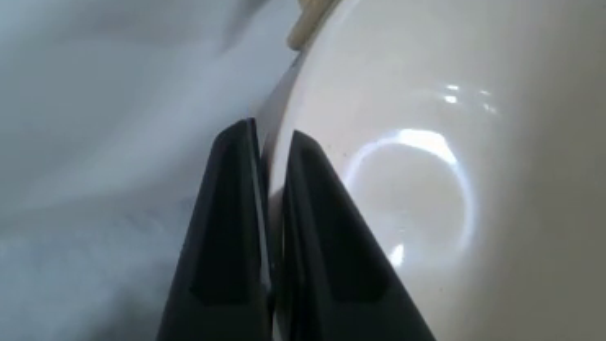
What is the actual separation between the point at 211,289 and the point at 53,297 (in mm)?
686

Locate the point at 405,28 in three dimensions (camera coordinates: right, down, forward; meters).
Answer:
(0.026, -0.037, 0.144)

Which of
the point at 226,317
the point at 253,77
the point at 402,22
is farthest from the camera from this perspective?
the point at 253,77

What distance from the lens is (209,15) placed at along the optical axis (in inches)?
10.27

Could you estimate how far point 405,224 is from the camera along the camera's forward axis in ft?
0.561

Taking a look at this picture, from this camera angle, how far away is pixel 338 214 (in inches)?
3.46

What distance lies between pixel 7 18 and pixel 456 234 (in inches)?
7.23

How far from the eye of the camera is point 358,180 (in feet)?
0.537

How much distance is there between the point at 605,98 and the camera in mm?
167

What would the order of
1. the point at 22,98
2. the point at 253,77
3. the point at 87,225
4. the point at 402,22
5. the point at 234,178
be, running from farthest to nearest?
1. the point at 87,225
2. the point at 253,77
3. the point at 22,98
4. the point at 402,22
5. the point at 234,178

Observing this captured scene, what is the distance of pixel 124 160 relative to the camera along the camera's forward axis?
449mm

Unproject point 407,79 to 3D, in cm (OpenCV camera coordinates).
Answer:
(2.9, -2.6, 15.9)

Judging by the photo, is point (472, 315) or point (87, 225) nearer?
point (472, 315)

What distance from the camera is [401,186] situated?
0.558 feet

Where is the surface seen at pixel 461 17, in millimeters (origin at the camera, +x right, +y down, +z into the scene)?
(42, -41, 148)

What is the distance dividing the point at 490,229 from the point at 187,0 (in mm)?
158

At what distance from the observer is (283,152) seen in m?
0.097

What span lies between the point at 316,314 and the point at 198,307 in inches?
0.63

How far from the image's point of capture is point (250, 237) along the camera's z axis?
0.273ft

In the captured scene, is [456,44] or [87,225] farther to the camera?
[87,225]

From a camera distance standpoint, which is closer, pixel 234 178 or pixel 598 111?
pixel 234 178

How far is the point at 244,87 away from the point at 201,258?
313 mm

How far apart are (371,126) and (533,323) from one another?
0.077 metres
